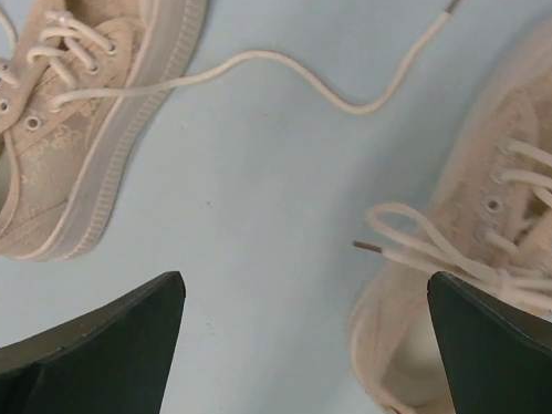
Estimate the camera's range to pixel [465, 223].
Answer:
20.6 centimeters
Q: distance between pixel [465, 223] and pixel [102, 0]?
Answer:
25.6 centimeters
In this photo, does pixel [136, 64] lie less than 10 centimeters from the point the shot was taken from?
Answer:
No
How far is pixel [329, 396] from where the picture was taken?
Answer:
29.7 centimeters
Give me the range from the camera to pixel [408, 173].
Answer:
27.2 centimeters
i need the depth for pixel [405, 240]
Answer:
21.2 centimeters
